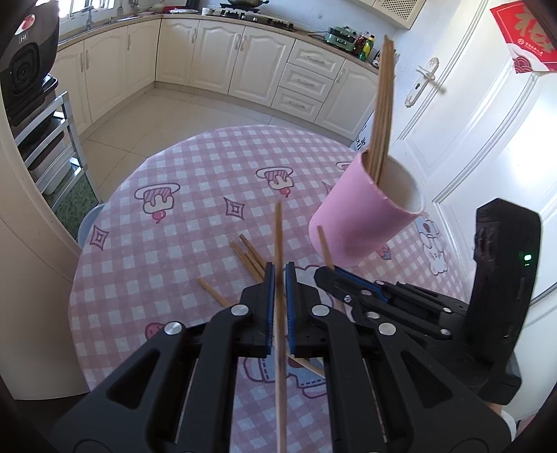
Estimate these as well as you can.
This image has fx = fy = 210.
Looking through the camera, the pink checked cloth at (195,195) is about 22.3 centimetres away.
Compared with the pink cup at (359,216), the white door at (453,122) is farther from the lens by 26.6 centimetres.
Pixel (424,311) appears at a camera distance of 12.1 centimetres.
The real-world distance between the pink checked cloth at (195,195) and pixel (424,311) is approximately 24.3 centimetres.
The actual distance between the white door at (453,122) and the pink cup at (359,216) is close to 58.9 centimetres.
